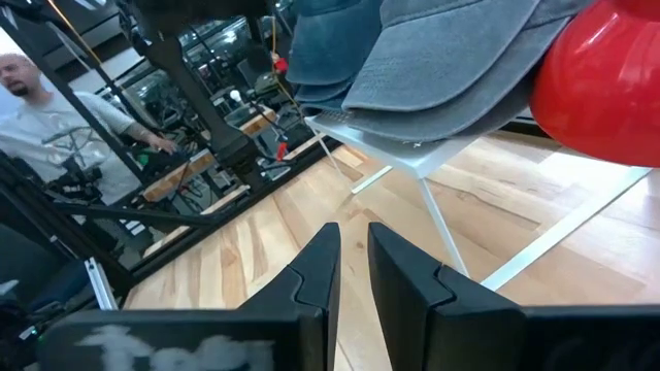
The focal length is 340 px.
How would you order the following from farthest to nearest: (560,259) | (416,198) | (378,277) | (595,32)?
(416,198), (560,259), (595,32), (378,277)

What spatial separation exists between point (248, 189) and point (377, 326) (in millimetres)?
552

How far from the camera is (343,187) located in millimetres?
622

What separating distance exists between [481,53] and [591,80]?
60mm

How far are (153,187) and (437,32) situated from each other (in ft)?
6.015

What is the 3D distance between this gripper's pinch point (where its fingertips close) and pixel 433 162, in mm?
143

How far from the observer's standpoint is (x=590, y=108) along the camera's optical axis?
181 mm

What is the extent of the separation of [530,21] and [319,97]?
229 millimetres

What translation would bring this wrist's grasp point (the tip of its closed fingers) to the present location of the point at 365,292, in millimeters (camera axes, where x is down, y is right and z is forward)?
(103, 31, 269)

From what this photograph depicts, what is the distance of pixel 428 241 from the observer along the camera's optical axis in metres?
0.395

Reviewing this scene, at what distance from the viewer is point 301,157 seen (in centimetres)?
83.3

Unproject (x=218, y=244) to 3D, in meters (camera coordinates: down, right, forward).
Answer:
(0.126, -0.230, 0.698)

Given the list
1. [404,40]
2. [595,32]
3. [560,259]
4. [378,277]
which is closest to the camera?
[378,277]

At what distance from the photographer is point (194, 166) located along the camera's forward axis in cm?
181.4

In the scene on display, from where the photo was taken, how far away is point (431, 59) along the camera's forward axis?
8.48 inches

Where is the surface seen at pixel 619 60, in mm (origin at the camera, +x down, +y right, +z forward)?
(-63, 147, 169)

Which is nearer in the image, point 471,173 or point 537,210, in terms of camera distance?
point 537,210

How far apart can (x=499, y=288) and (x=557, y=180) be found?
0.507 feet

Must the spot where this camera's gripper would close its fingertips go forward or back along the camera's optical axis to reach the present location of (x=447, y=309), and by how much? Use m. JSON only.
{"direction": "back", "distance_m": 0.051}

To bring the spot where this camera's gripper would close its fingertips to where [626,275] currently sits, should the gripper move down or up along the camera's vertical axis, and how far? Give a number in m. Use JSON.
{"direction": "down", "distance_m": 0.051}

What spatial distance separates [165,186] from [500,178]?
169.8 cm

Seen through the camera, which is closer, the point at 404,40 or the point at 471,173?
the point at 404,40

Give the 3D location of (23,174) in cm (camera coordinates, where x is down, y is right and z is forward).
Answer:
(-1.8, -57.8, 63.1)

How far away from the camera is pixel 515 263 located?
311 millimetres

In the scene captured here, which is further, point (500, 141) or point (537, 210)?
point (500, 141)

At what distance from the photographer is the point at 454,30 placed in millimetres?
215

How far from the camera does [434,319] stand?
0.199 ft
